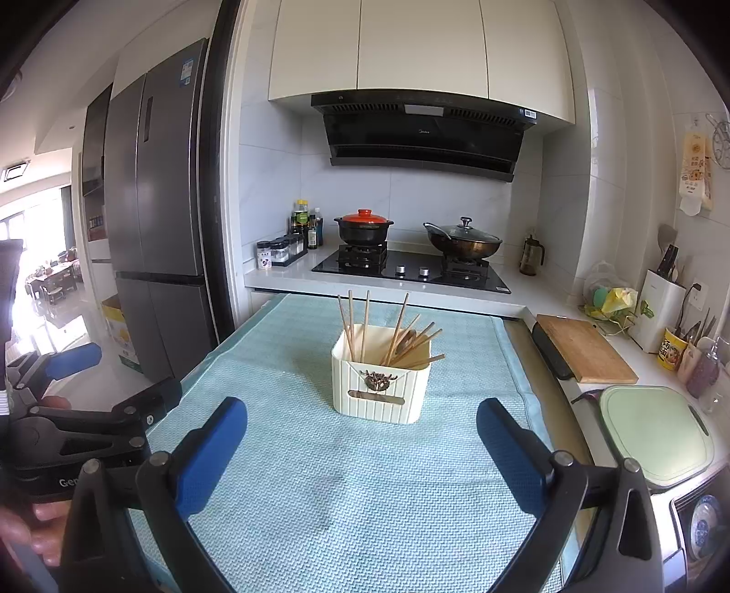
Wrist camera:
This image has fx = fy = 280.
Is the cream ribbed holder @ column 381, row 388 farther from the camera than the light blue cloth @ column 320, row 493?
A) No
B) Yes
B

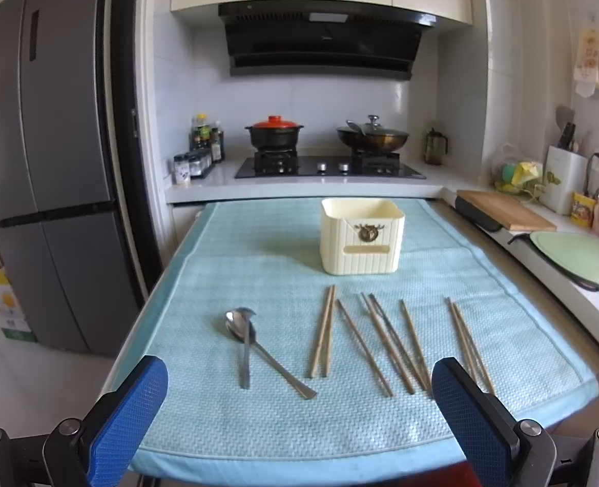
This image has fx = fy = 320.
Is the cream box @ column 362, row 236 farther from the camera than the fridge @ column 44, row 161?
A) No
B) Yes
A

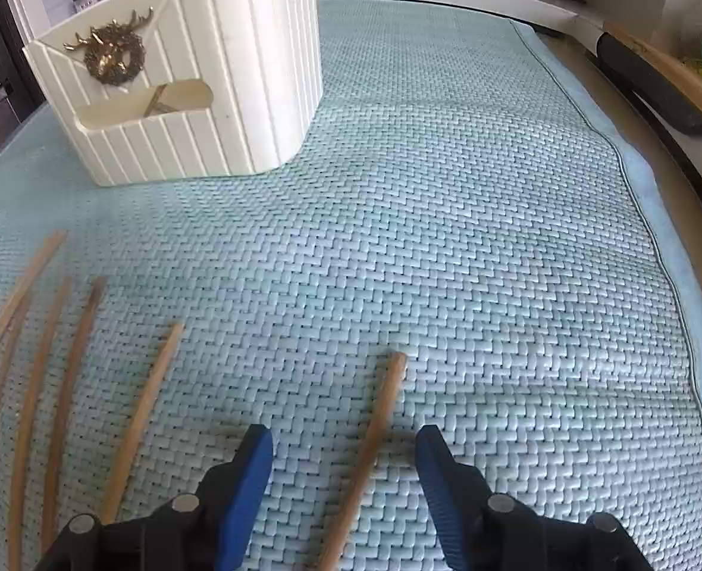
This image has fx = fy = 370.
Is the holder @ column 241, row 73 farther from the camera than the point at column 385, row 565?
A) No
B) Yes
B

